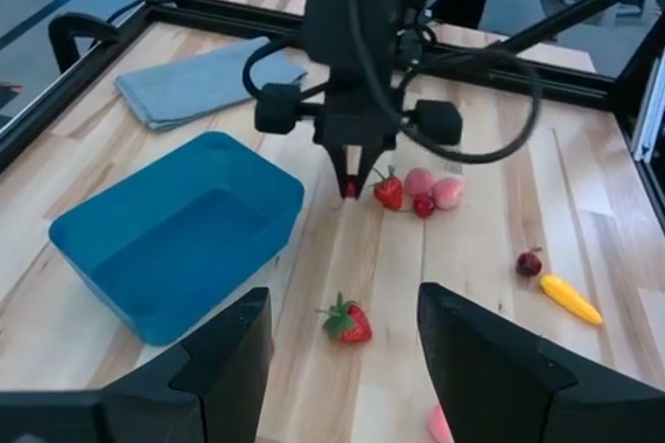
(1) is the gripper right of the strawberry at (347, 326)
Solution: No.
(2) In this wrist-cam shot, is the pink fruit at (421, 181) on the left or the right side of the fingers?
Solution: Right.
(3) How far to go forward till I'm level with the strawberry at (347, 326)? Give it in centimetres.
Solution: Approximately 21 cm.
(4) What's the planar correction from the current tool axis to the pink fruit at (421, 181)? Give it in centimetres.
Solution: 12 cm right, 6 cm down.
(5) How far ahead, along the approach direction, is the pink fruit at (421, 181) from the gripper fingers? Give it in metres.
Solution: Approximately 0.38 m.
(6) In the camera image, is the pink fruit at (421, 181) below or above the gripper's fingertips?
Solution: Above.
